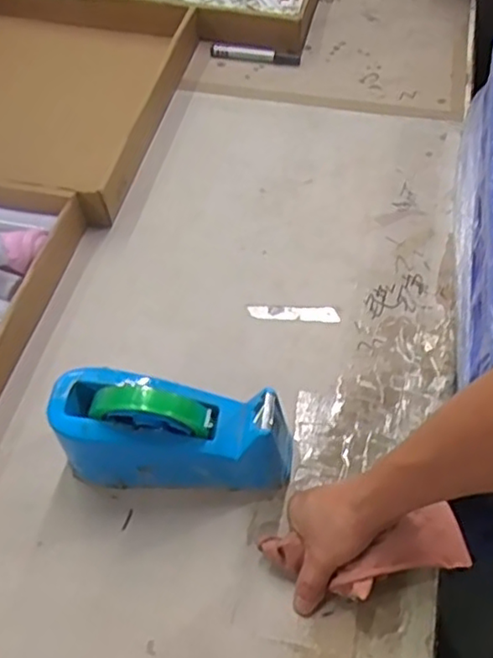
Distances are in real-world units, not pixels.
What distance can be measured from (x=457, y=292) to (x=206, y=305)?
27.8cm

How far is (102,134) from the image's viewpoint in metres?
0.833

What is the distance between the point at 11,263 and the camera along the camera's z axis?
704mm

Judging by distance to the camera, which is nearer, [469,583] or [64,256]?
[64,256]

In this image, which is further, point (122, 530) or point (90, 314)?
point (90, 314)

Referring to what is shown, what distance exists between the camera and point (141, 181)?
79.1cm

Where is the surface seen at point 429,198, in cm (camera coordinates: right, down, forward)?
(22.8, -16.2, 75.9)

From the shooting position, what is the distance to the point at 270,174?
2.695 feet

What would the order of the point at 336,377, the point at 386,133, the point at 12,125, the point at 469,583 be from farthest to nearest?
1. the point at 469,583
2. the point at 12,125
3. the point at 386,133
4. the point at 336,377

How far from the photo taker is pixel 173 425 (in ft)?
1.758

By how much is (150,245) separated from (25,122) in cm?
34.9

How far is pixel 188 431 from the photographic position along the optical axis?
538mm

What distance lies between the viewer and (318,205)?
0.784 m

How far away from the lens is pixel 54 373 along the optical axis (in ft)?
2.218

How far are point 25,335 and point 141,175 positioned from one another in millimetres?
259

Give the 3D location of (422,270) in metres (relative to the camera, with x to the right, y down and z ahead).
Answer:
(0.202, -0.067, 0.706)

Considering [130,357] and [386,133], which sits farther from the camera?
[386,133]

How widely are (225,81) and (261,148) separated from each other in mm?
152

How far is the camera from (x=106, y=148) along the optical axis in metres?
0.813

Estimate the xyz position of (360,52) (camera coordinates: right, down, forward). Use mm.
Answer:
(180, -434, 950)

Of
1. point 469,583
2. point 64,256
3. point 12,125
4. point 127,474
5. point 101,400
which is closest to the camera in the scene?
point 101,400

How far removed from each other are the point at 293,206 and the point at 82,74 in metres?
0.405

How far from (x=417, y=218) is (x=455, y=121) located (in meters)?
0.198
